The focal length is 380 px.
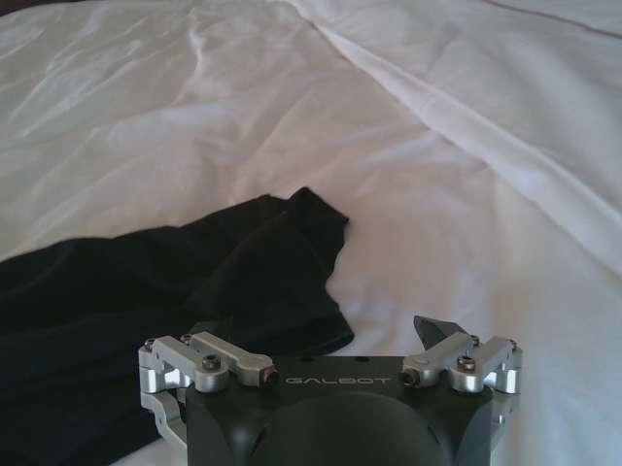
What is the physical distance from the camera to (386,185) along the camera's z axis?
13.35 inches

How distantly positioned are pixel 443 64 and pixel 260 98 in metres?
0.220

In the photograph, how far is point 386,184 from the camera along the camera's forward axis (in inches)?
13.39

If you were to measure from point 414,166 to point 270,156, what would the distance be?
0.482 feet

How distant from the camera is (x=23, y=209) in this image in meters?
0.376

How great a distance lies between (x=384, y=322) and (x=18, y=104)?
654mm

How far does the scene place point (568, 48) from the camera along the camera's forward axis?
37.2cm

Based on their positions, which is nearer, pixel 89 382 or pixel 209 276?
pixel 89 382

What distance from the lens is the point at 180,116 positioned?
476mm

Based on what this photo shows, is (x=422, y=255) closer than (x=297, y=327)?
No

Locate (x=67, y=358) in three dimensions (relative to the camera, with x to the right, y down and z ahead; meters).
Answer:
(-0.142, 0.073, 0.224)

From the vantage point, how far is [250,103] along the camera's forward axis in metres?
0.480

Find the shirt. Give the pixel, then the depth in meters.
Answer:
(147, 302), 0.264 meters

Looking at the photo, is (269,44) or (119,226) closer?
(119,226)

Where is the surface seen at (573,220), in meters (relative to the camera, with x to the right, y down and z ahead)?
(0.182, -0.010, 0.257)

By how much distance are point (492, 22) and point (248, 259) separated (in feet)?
1.414

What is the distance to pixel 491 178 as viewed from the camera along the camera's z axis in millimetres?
326

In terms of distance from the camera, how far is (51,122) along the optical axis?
515mm
